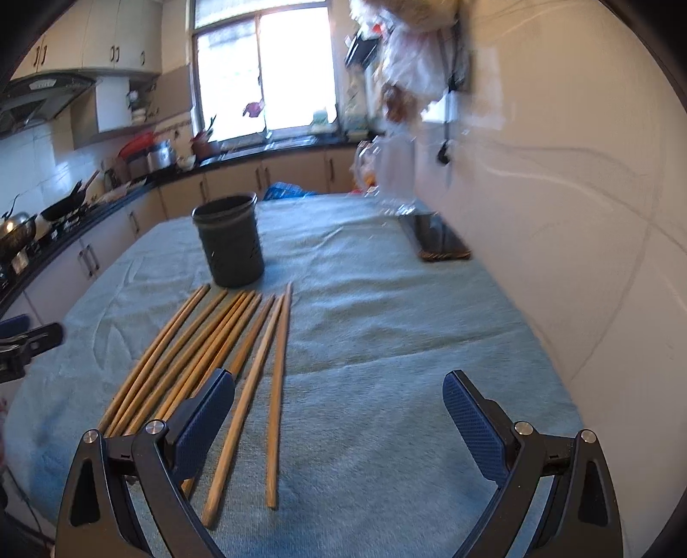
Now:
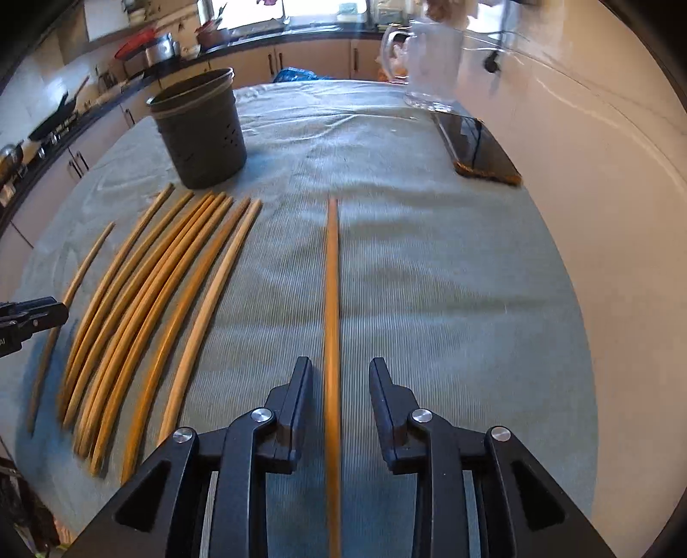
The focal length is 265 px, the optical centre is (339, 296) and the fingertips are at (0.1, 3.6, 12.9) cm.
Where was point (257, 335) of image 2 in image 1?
[295, 380]
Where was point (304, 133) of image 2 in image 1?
[305, 246]
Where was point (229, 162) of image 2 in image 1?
[253, 269]
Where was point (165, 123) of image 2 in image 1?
[209, 234]
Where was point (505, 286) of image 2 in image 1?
[464, 328]
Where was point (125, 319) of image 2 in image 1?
[185, 375]
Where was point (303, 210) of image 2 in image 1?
[315, 301]
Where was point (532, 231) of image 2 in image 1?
[482, 288]
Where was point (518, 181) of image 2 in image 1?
[468, 255]
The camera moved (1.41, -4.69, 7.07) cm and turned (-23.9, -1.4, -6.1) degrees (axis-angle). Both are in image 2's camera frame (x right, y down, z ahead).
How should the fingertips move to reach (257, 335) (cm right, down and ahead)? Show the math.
Match in image 1: (295, 380)
Lens distortion: small
Without the rotation = (295, 380) rotated by (23.9, 1.4, 6.1) degrees = (301, 262)
Shift in y = 262 − 335 = -73 px
Pixels from centre = 262 − 296 = -34 px
Depth = (focal length × move down − pixels from centre × move ahead) ÷ shift = (265 × (-4.69) − (-34) × 7.07) ÷ (-73) = (-1242.85 − (-240.38)) ÷ (-73) = -1002.47 ÷ (-73) = 13.7 cm
Right of the camera ≈ -4.4 cm
Down from the camera ≈ 2.1 cm
Offset = (right, down, depth) − fingertips = (-4.4, 2.1, 13.7) − (0.1, 3.6, 12.9) = (-4.5, -1.5, 0.8) cm
Between the fingers? maybe
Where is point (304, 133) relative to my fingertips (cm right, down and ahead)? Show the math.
Match in image 1: (305, 246)
Lens distortion: too large to triangulate
Depth by eye ≈ 25.4 cm
Right of the camera ≈ -3.9 cm
Down from the camera ≈ -18.3 cm
Offset = (right, down, depth) − fingertips = (-3.9, -18.3, 25.4) − (0.1, 3.6, 12.9) = (-4.0, -21.9, 12.5) cm
Between the fingers? no
